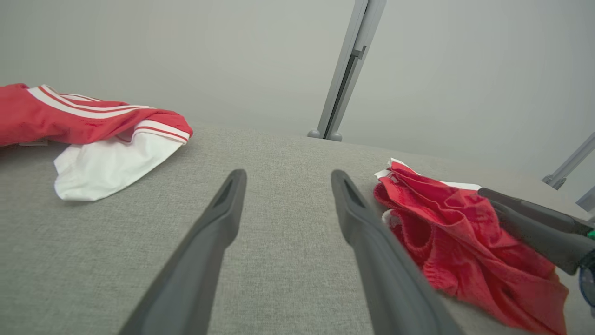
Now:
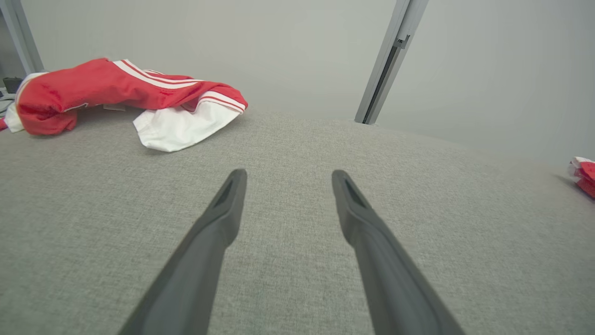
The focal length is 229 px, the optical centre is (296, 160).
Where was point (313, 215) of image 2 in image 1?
[262, 268]
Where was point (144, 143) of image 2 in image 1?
[60, 195]
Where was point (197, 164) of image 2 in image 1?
[128, 214]
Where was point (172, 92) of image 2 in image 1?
[102, 122]
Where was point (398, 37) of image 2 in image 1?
[355, 48]
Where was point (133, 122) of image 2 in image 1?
[54, 161]
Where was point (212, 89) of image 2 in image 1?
[149, 117]
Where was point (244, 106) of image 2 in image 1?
[189, 134]
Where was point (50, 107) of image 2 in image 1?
out of view
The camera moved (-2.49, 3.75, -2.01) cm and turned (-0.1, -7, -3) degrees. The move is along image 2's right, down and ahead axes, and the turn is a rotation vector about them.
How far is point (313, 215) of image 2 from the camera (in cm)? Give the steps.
Match in image 1: (262, 268)
Lens distortion: small
With the camera's turn undone = (262, 268) rotated by (0.1, 7, 3) degrees = (285, 265)
Disparity in y = 265 - 215 = 50 px
Pixels from centre = 265 - 160 = 105 px
Depth = (focal length * move down - pixels from centre * move ahead) / disparity = (229 * 3.75 - 105 * (-2.01)) / 50 = (858.75 - (-211.05)) / 50 = 1069.8 / 50 = 21.4 cm
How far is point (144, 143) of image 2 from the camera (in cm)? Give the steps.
Match in image 1: (60, 195)
Lens distortion: too large to triangulate
Depth by eye ~ 23.4 cm
